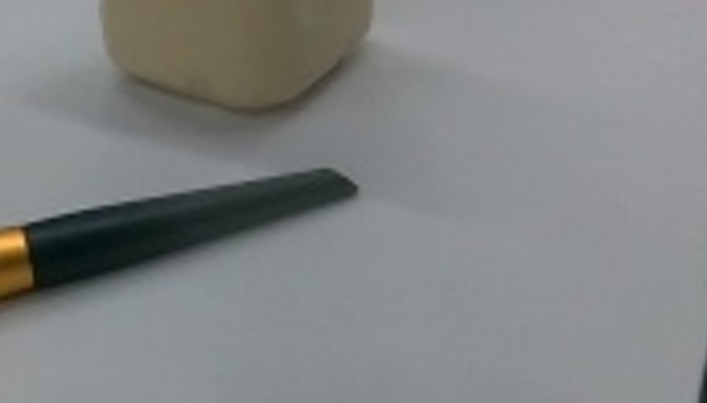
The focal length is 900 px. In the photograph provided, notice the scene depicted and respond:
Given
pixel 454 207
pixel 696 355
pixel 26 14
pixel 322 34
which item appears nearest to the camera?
pixel 696 355

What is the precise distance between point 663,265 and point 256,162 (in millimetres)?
118

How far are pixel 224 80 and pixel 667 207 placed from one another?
13.8cm

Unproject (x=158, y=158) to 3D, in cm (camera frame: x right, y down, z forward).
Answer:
(-6.3, -1.4, 28.2)

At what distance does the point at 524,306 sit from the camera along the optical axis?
0.234m

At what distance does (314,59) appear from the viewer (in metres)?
0.303

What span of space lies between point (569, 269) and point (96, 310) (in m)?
0.123

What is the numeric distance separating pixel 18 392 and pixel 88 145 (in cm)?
10.8

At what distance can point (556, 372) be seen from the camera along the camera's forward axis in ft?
0.709

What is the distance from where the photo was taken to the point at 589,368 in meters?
0.218

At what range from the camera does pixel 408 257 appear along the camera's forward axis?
247 millimetres

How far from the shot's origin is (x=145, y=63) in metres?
0.307

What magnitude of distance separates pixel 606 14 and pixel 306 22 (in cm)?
13.9

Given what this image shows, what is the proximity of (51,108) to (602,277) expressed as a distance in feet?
0.618

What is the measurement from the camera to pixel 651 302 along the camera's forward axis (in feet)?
0.778

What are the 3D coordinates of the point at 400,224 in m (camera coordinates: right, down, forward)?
(0.012, 0.006, 0.259)

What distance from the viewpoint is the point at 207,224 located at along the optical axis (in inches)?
9.68

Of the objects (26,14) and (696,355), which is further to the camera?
(26,14)

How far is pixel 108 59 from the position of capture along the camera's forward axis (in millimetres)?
338

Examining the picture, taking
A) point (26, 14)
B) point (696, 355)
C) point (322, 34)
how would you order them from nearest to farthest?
1. point (696, 355)
2. point (322, 34)
3. point (26, 14)

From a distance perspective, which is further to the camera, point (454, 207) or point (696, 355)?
point (454, 207)

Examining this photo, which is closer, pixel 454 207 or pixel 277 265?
pixel 277 265

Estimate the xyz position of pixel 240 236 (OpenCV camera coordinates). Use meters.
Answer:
(-0.032, 0.010, 0.252)
